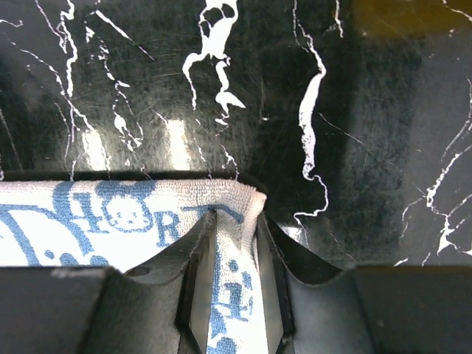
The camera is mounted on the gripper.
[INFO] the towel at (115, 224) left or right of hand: left
